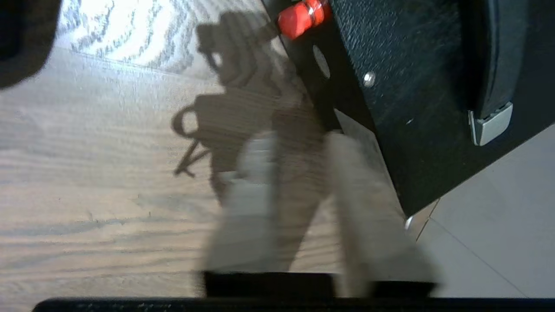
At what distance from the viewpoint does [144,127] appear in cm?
28.7

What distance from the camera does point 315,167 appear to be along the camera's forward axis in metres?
0.378

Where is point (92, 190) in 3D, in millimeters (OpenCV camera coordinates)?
(-198, 35, 295)

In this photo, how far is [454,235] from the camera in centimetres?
44.0

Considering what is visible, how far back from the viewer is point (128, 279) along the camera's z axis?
1.169 feet

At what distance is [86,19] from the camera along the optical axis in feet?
0.789

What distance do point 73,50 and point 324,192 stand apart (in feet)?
1.074

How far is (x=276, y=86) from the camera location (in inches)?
12.41

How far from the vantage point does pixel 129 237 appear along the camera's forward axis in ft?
1.089

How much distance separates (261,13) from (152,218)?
0.260 meters

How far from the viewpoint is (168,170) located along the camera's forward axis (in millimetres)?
314

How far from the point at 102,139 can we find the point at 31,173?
2.89 inches

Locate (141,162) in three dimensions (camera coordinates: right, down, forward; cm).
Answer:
(-14.8, 0.6, 30.0)

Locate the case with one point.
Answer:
[416, 86]

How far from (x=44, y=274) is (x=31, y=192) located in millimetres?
110
